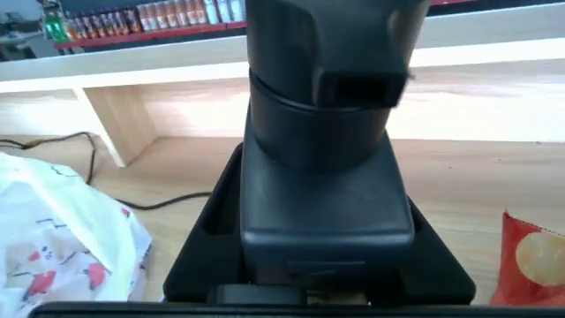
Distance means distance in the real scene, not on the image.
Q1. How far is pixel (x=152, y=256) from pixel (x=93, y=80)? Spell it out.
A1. Two hundred forty-nine millimetres

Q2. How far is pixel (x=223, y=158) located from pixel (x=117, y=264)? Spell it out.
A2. Two hundred forty-five millimetres

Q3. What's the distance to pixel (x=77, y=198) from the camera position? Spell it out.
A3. Two hundred eighty-two millimetres

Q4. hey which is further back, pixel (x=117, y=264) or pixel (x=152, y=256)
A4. Pixel (x=152, y=256)

